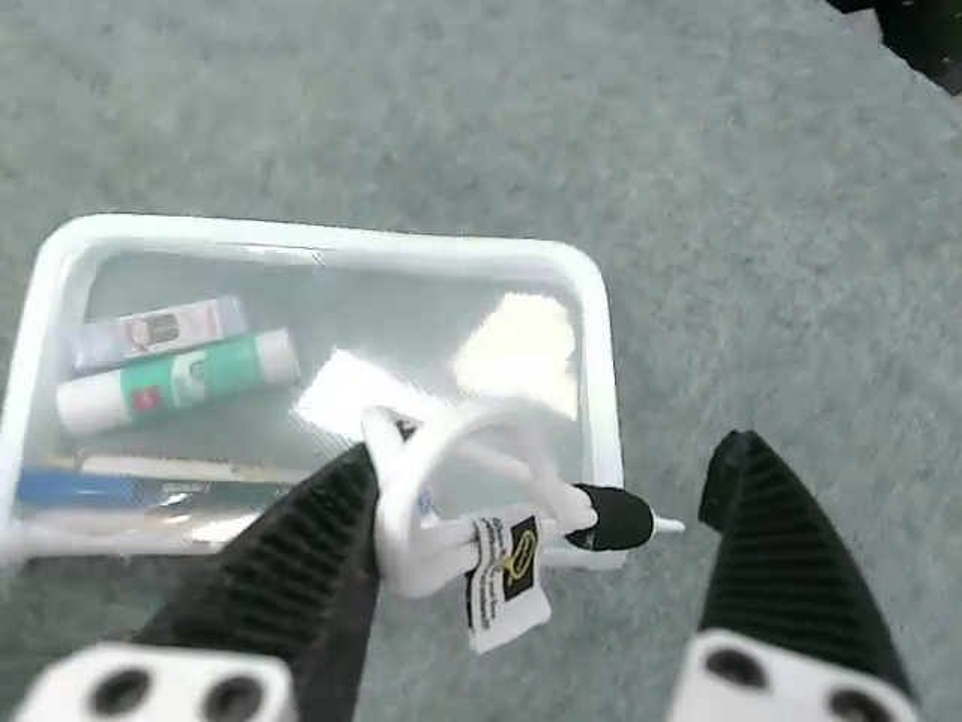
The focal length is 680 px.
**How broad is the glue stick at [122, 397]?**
0.8 inches

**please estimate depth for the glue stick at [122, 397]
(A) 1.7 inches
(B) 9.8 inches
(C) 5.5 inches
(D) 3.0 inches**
B

